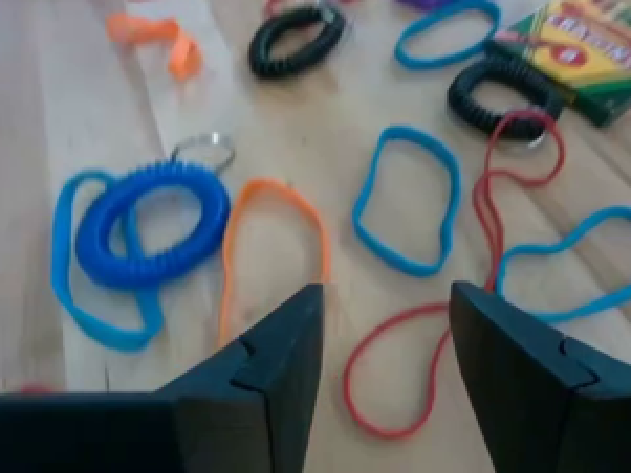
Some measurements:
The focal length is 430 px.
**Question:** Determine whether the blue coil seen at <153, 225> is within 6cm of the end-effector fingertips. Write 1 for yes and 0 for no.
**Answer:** 0

